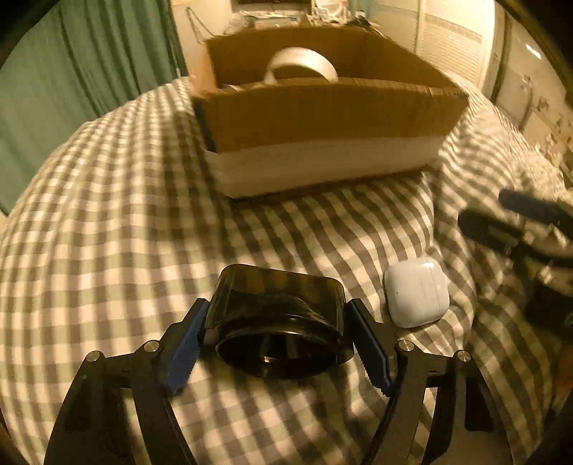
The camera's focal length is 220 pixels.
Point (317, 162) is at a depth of 0.145 metres.
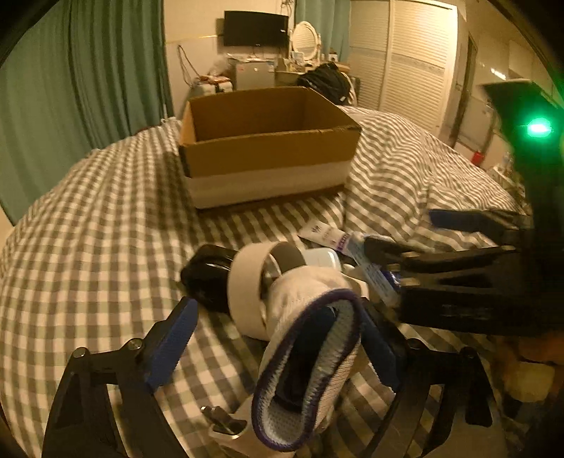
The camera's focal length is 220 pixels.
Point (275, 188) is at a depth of 0.257 metres.
